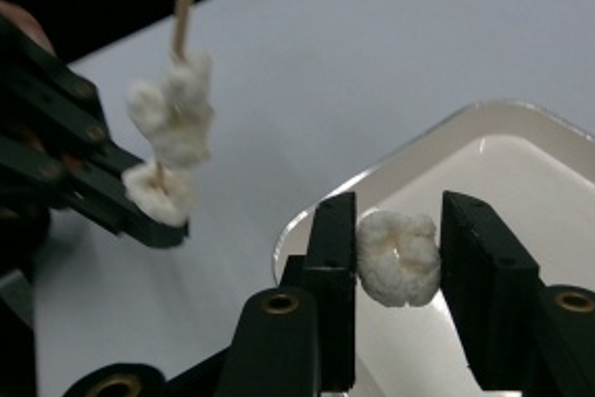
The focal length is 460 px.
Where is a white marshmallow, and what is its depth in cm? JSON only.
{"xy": [399, 258], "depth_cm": 9.1}
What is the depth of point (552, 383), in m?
0.06
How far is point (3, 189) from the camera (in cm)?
15.3
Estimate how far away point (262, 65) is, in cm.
34.5
